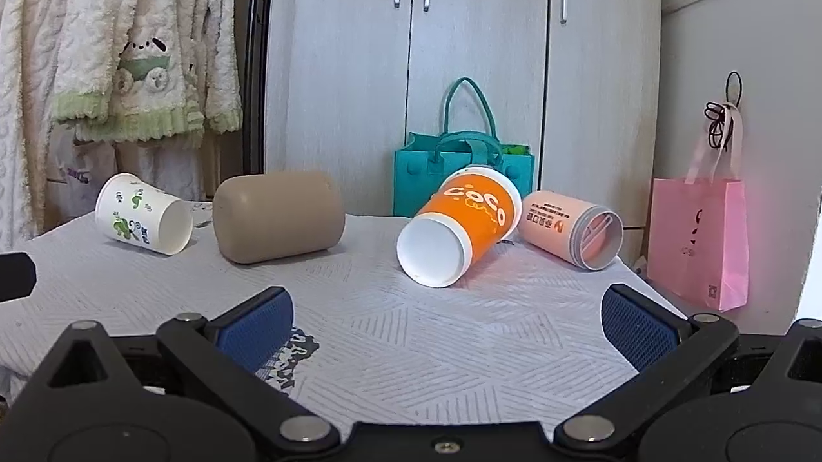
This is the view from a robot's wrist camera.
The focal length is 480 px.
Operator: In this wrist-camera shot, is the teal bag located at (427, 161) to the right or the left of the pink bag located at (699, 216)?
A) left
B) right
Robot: A) left
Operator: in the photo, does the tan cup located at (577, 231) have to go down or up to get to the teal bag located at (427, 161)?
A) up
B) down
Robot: A) up
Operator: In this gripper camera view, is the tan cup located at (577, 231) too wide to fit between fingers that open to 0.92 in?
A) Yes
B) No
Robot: A) Yes
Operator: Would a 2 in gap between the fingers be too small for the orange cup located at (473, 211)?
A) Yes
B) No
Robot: A) Yes
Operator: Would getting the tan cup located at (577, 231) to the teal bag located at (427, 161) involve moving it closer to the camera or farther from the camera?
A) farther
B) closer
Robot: A) farther
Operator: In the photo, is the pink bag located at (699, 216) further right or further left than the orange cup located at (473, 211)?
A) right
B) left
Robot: A) right
